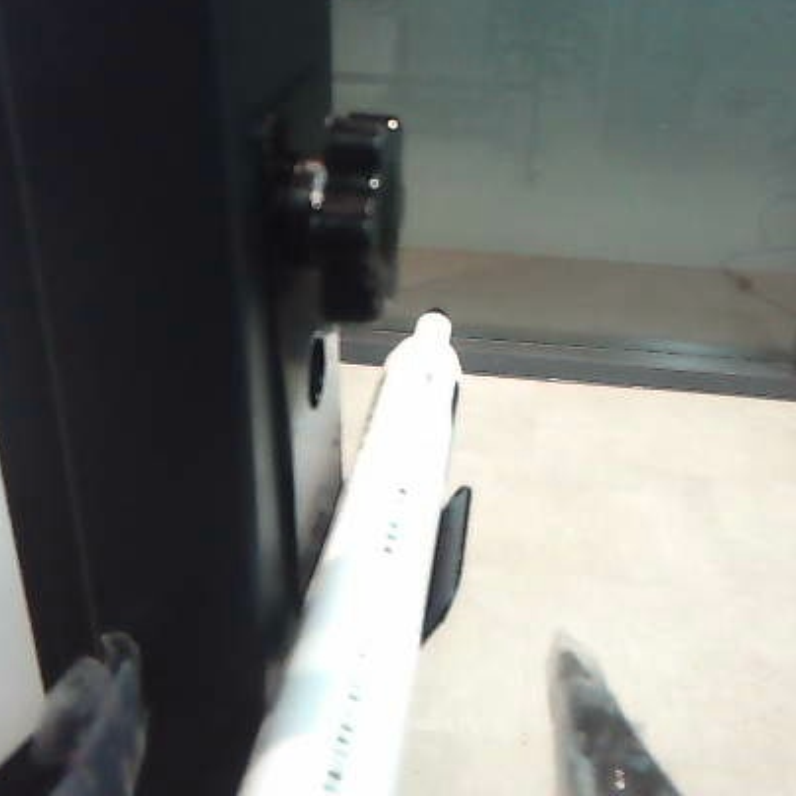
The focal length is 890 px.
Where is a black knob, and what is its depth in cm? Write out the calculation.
Position in the image: (343, 203)
Edge pixels: (343, 117), (343, 320)
Size in pixels = 320 - 117 = 203 px
Real size ≈ 2.1 cm
Distance from the camera = focal length * real size / size in pixels = 890 * 2.1 / 203 = 9.2 cm
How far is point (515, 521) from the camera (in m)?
1.461
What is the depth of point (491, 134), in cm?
160.7
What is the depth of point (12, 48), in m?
0.077
